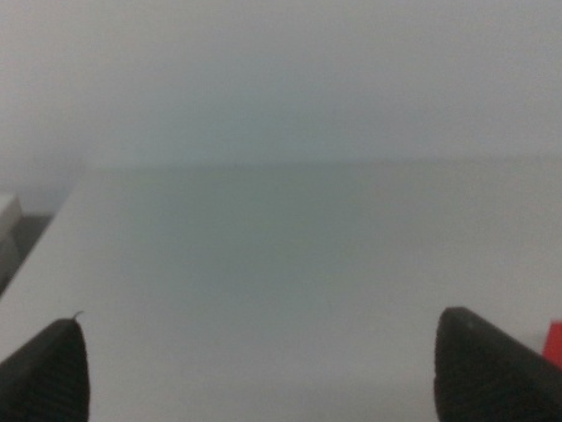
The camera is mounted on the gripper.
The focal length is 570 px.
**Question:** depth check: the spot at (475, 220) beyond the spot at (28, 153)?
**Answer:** no

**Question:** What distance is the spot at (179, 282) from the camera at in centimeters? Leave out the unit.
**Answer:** 44.6

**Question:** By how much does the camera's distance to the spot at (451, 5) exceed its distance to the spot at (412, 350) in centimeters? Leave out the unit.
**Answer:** 19.6

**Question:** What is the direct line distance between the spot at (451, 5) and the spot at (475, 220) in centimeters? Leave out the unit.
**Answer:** 21.5

